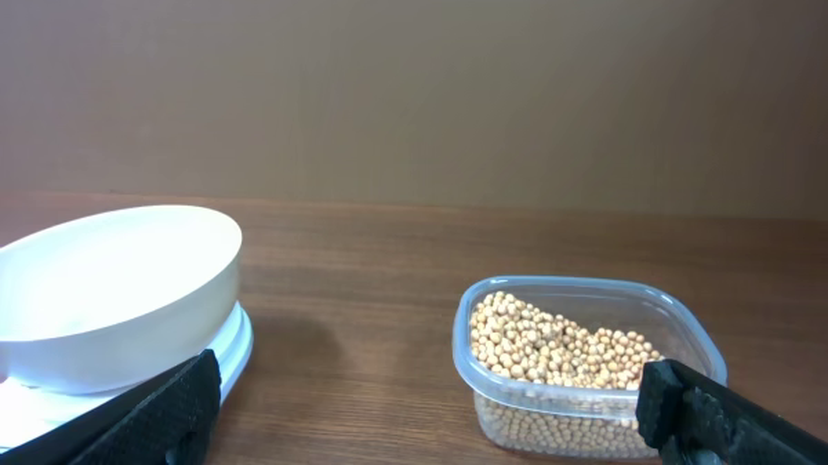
As seen in the photo, from the gripper the white scale seen at column 35, row 410 is off to the left.
Increasing the gripper's distance from the white bowl seen at column 120, row 279 requires a lateral move to the right.
The answer for where the white bowl seen at column 120, row 279 is vertically in the image relative to the white scale seen at column 35, row 410 is up.
